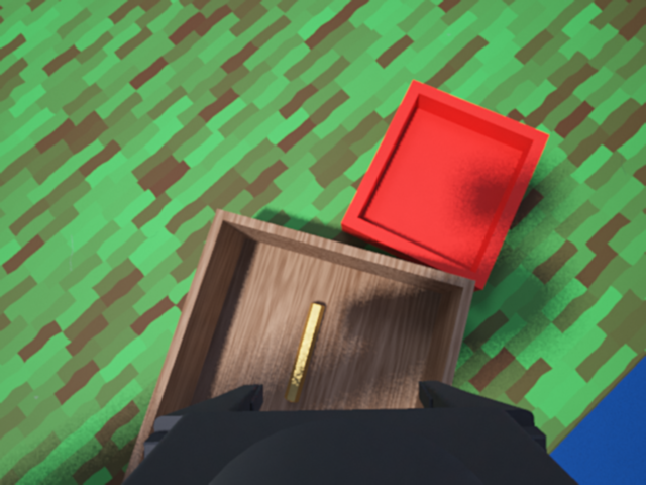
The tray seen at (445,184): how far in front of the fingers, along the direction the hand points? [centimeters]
12.4 centimeters
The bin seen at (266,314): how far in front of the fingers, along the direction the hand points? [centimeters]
11.2 centimeters
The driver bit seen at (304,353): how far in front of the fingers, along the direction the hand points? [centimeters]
9.9 centimeters
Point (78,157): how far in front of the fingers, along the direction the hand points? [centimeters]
13.9 centimeters
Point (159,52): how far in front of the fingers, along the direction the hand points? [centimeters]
15.3 centimeters
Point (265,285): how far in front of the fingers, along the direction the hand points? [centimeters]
11.5 centimeters
